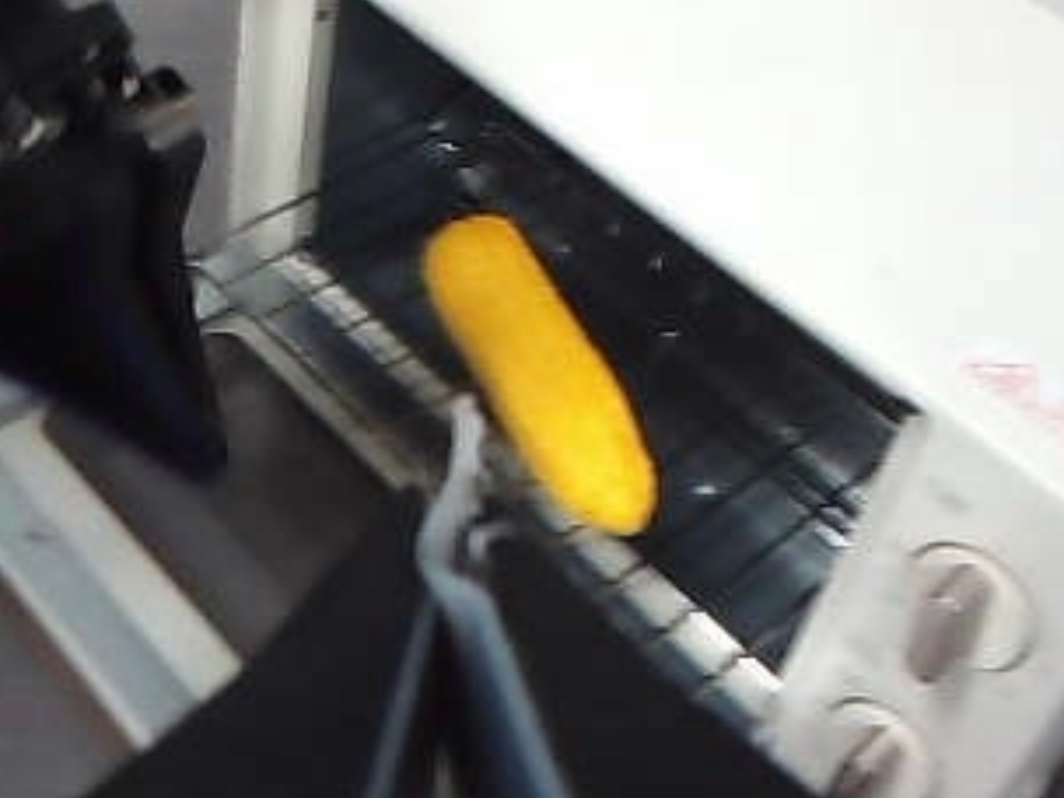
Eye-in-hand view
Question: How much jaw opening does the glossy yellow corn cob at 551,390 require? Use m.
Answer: 0.041 m

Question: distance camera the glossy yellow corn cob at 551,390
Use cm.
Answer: 51.7 cm

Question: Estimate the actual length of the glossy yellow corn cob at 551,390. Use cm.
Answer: 12.7 cm

